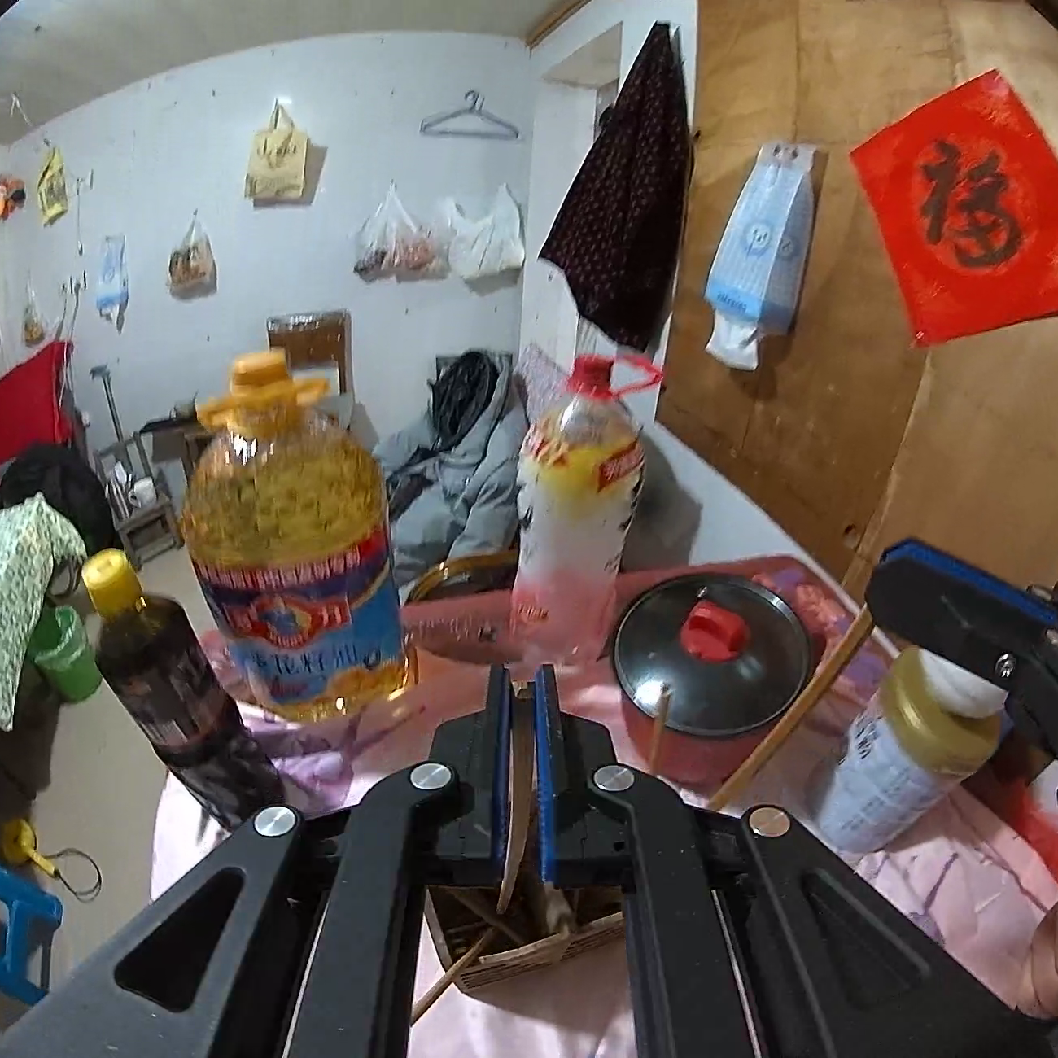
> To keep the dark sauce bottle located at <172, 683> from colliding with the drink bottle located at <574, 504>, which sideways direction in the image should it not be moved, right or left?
Right
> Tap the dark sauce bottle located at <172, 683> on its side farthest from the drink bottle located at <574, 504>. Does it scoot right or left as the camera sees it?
Right
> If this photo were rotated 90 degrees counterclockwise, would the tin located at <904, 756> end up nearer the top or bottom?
Top
